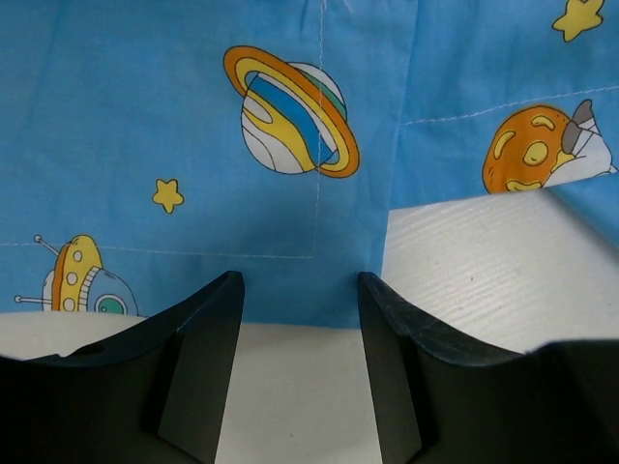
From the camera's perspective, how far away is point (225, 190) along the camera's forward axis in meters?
0.143

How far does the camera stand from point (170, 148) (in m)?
0.139

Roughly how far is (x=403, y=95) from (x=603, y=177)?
3.11 inches

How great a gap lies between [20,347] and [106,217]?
74 millimetres

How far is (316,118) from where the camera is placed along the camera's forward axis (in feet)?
0.443

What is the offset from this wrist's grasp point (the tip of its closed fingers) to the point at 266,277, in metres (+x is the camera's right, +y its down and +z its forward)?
(-0.012, 0.000, 0.001)

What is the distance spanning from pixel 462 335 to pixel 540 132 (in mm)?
89

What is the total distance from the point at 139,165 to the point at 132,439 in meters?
0.103

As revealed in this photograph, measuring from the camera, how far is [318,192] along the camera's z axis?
0.466 ft

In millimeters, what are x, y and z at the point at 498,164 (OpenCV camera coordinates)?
(68, -26, 136)

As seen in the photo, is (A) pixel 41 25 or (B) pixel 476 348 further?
(A) pixel 41 25

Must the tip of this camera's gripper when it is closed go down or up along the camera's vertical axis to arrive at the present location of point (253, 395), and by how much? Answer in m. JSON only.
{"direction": "down", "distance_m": 0.053}

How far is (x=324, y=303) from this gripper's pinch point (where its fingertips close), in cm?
1.5

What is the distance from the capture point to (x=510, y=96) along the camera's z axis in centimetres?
13.2

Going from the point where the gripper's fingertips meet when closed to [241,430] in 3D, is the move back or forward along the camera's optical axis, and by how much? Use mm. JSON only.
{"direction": "forward", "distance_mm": 19}

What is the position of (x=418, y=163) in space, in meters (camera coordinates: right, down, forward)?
(0.039, -0.027, 0.138)

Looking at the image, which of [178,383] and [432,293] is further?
[432,293]

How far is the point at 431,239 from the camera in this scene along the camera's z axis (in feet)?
0.480

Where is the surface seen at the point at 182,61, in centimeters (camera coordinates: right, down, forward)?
(-4.6, -6.2, 13.3)

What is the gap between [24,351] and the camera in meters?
0.162

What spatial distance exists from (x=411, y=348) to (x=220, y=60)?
0.115 meters

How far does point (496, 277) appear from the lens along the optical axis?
14.9 centimetres

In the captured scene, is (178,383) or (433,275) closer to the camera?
(178,383)

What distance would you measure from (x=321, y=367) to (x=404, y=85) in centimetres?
11.6

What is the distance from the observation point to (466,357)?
66mm
